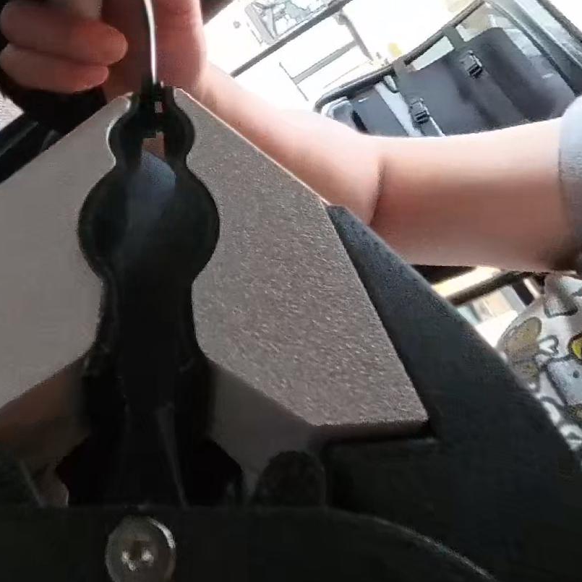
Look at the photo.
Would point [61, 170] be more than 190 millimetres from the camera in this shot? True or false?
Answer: false
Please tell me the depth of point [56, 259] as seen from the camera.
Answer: I'd estimate 81 millimetres.
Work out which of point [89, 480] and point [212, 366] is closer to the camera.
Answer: Going with point [212, 366].
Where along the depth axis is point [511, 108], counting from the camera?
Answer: Depth: 1546 millimetres.
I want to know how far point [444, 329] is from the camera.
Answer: 84 millimetres.
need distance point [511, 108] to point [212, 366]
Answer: That's roughly 1640 millimetres.
